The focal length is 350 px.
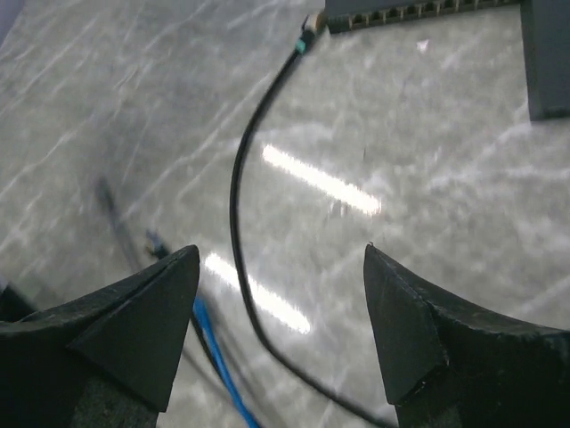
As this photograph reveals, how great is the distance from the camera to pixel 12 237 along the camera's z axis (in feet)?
1.324

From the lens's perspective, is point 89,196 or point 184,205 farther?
point 89,196

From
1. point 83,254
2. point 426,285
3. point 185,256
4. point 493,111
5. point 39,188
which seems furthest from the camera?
point 39,188

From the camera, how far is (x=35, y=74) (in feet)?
1.431

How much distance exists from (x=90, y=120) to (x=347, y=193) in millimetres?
308

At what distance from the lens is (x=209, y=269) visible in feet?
1.065

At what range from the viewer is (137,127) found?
1.233 feet

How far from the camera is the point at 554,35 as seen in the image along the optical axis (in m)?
0.248

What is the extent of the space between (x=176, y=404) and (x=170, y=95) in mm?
303

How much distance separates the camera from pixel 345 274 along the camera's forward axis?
289 millimetres

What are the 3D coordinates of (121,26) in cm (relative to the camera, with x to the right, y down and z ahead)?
(-19.9, -21.8, 40.6)

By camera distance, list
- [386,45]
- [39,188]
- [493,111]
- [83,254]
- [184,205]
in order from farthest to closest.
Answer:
1. [39,188]
2. [83,254]
3. [184,205]
4. [386,45]
5. [493,111]

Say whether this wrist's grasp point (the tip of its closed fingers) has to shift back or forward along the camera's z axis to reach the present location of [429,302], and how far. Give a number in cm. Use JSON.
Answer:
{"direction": "back", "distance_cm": 6.3}

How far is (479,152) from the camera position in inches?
10.78

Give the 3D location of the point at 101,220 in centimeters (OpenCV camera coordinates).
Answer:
(-20.1, 0.9, 37.0)

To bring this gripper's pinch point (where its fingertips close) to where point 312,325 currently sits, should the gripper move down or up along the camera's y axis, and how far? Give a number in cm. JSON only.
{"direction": "down", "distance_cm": 7.5}

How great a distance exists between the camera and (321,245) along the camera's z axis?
298 mm

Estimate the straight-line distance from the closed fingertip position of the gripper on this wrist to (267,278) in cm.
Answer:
16.4

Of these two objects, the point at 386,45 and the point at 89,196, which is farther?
the point at 89,196

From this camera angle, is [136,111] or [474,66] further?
[136,111]

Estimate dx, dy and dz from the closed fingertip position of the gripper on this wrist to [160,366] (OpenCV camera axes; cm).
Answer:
(-3.6, 3.0, -4.1)

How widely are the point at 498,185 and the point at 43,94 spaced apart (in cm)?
50.6

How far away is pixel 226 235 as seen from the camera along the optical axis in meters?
0.325

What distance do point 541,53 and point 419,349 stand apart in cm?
26.6

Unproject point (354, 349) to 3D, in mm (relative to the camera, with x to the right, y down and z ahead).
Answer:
(50, 109, 277)

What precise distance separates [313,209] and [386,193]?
2.47 inches

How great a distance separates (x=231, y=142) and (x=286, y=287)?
148 mm
